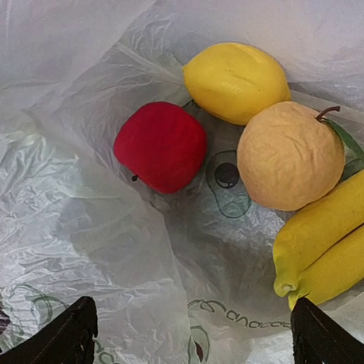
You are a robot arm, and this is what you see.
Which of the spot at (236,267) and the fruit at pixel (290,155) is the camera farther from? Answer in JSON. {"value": "spot at (236,267)"}
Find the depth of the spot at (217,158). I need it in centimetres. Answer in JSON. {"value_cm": 23.2}
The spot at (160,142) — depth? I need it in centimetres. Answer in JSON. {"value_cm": 19.4}
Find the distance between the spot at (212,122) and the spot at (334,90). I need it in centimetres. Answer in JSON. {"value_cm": 12.0}
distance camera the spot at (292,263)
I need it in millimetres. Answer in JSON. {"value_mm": 152}
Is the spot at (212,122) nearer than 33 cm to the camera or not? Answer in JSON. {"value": true}
